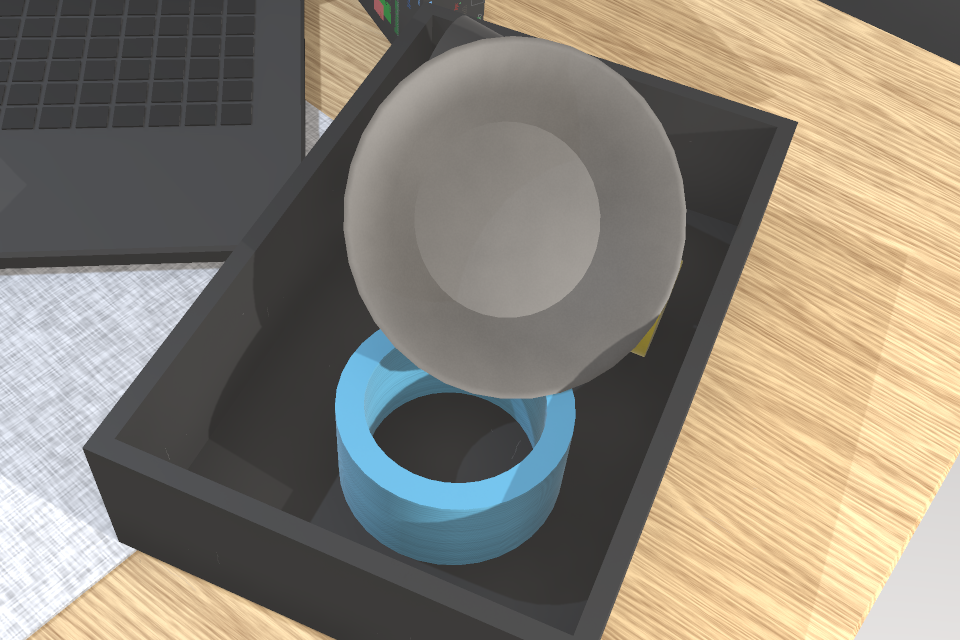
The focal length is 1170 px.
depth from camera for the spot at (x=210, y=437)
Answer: 52.2 centimeters
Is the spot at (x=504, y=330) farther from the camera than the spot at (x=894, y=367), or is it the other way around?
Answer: the spot at (x=894, y=367)
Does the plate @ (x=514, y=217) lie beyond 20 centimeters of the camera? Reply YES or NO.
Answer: YES
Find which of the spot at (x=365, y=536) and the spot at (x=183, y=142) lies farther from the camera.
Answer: the spot at (x=183, y=142)
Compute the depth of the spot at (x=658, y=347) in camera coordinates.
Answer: 56.8 centimeters
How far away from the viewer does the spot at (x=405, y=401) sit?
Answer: 53.9 centimeters
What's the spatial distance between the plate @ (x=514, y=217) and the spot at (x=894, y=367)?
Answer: 21.6 centimeters
